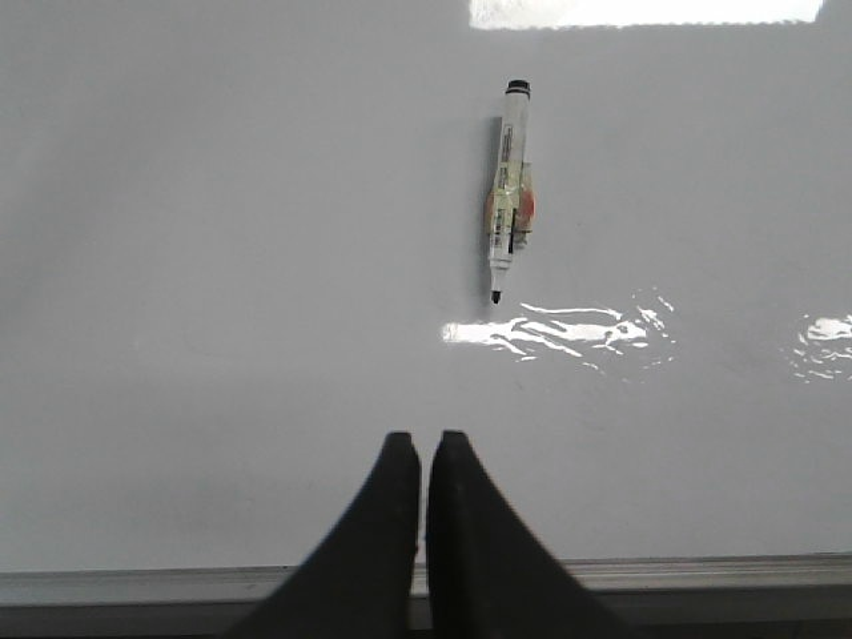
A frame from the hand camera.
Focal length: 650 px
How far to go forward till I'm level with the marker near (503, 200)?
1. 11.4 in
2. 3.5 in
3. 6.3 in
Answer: 1.
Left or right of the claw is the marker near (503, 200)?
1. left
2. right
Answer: 2.
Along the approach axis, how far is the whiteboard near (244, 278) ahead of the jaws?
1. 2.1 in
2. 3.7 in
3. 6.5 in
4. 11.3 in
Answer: 4.
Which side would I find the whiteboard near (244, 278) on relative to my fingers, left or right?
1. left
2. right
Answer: 1.
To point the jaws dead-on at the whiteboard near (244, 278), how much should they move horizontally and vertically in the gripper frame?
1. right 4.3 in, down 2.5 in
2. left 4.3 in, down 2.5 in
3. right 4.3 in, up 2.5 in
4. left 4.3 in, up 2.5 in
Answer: 2.
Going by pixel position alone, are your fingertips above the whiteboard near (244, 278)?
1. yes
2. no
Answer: 2.
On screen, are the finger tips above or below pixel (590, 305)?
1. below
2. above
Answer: 1.
